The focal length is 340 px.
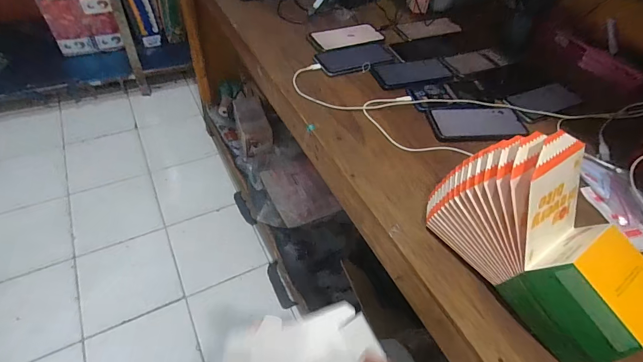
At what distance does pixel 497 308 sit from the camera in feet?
1.325

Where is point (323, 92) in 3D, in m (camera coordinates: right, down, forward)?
(0.004, -0.167, 0.646)

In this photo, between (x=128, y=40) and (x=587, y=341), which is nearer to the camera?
(x=587, y=341)

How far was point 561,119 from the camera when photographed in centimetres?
63.7

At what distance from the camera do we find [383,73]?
0.694 metres

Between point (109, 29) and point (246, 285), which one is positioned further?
point (109, 29)

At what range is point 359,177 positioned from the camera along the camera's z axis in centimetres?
52.1

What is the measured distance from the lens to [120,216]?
134.8cm

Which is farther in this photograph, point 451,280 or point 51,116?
point 51,116

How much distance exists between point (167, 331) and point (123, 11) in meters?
1.398

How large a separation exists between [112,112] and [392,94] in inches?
62.45

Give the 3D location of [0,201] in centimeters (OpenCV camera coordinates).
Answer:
(-130.6, 8.2, 141.5)

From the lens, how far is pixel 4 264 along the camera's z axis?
1188 mm

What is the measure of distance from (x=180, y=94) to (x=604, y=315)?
77.23 inches

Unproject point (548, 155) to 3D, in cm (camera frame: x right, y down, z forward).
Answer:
(22.0, -2.5, 33.2)

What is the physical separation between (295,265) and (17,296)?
0.911 metres

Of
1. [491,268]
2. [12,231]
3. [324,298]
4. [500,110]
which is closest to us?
[491,268]

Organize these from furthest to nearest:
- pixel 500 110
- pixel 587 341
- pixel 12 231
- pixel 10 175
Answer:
pixel 10 175 > pixel 12 231 > pixel 500 110 > pixel 587 341

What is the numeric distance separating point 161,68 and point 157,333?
135.4cm

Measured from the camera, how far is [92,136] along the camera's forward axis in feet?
5.374

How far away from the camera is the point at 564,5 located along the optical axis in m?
0.783

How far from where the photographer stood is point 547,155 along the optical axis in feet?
1.086

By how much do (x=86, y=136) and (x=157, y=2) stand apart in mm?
732
